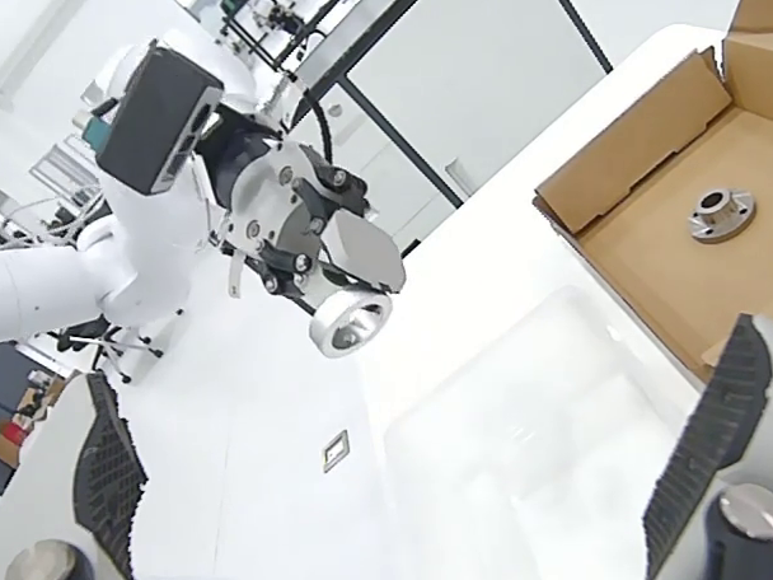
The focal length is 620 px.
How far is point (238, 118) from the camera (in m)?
0.37
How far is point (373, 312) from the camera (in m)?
0.34
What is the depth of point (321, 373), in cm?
251.1
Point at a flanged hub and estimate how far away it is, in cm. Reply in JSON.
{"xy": [722, 211], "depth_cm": 50.2}
